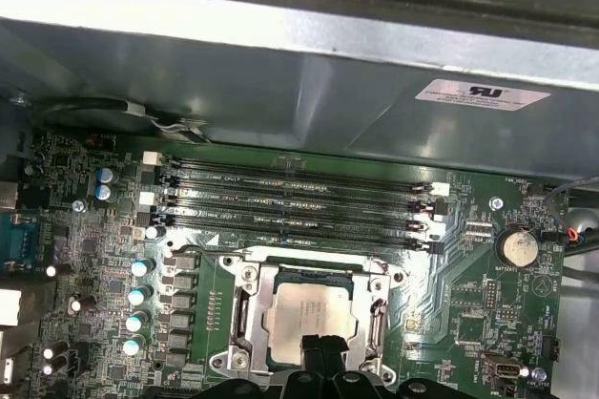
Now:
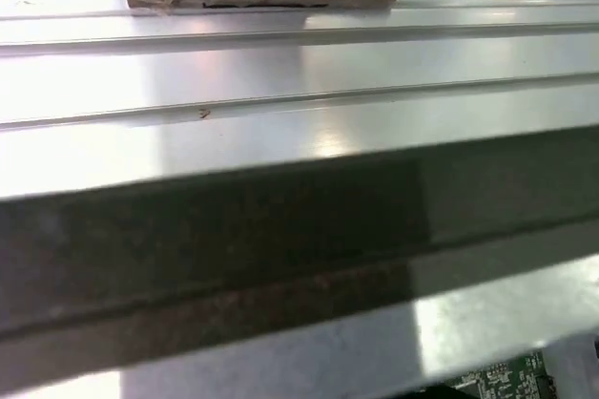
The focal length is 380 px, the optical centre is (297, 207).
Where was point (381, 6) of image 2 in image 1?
out of view
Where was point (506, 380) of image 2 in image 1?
[513, 327]
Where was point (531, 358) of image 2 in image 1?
[545, 318]
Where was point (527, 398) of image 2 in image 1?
[528, 350]
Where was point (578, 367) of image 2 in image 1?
[594, 350]
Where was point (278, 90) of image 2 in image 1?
hidden
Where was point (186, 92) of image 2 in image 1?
hidden
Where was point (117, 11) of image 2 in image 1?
out of view
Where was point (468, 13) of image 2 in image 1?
out of view
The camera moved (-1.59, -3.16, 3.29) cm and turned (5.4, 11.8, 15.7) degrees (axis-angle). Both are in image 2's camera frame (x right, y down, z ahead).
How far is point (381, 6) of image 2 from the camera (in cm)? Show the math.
In image 1: out of view, so can't triangulate
Estimated depth ≈ 23.6 cm
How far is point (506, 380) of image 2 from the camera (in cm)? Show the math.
In image 1: (513, 327)
Lens distortion: small
Corrected for the turn = (513, 327) rotated by (-5.4, -11.8, -15.7) degrees = (450, 304)
Shift in y = 304 - 380 = -76 px
Pixels from centre = 304 - 207 = 97 px
Depth = (focal length * move down - pixels from centre * move ahead) / shift = (380 * (-3.16) - 97 * 3.29) / (-76) = (-1200.8 - 319.13) / (-76) = -1519.93 / (-76) = 20.0 cm
